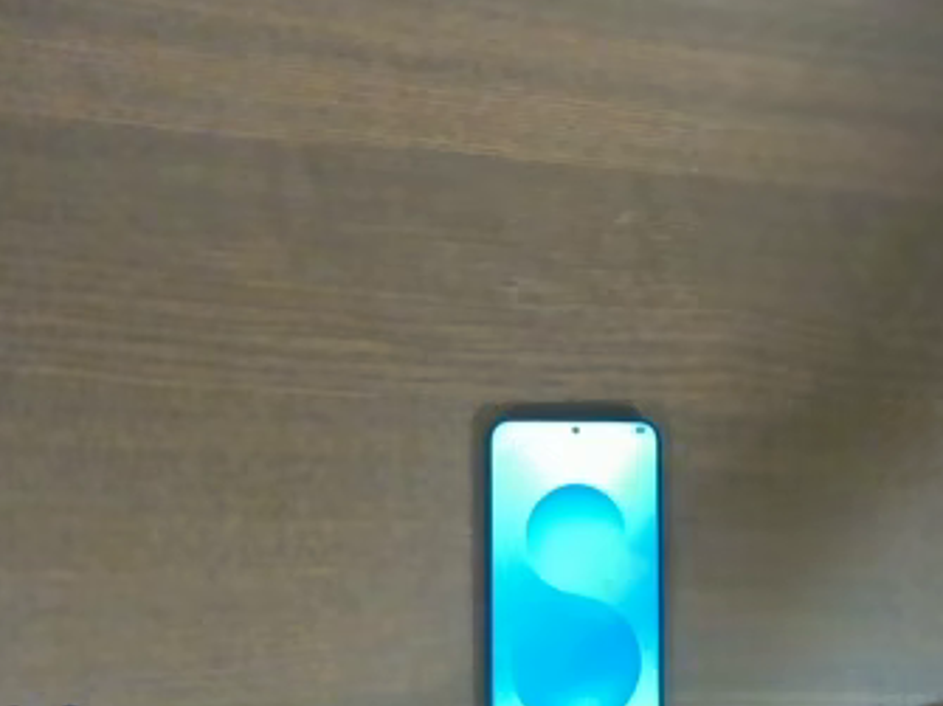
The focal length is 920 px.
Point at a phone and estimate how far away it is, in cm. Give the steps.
Position in the image: (578, 623)
Opposite edges: (488, 603), (662, 603)
Size in pixels = 662 - 488 = 174 px
Actual size ≈ 7.5 cm
Distance from the camera = focal length * actual size / size in pixels = 920 * 7.5 / 174 = 39.7 cm
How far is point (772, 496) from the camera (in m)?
0.418
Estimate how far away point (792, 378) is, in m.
0.423
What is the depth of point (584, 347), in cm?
40.2
